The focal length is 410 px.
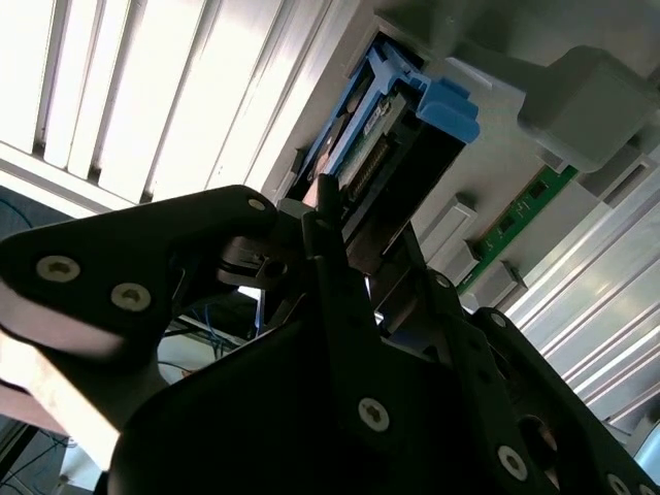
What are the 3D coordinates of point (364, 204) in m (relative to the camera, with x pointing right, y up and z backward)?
(0.011, 0.013, -0.130)

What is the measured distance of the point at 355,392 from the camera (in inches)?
2.72

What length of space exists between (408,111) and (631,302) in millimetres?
326

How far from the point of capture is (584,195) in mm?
280

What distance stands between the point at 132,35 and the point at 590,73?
0.828 feet

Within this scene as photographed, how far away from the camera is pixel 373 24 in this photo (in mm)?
236

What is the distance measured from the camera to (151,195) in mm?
311

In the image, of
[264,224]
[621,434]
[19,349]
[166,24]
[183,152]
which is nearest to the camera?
[19,349]

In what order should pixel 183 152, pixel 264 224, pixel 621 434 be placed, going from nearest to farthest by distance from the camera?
pixel 264 224 → pixel 183 152 → pixel 621 434

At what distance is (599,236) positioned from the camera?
30.4 centimetres

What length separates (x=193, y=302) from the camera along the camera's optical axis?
10.7 cm

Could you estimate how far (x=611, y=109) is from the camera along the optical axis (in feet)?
0.400

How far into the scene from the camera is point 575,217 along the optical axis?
289mm

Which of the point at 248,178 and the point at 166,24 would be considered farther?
the point at 248,178

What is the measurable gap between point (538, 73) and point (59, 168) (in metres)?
0.316

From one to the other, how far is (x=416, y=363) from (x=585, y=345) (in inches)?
13.64

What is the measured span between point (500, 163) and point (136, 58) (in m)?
0.246

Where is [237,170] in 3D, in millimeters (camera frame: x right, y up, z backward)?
(-66, 54, -294)

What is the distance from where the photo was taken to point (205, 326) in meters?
1.293

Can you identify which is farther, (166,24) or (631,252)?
(631,252)

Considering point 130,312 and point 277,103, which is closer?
point 130,312

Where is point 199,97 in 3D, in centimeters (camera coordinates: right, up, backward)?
(-8.6, 9.8, -26.9)
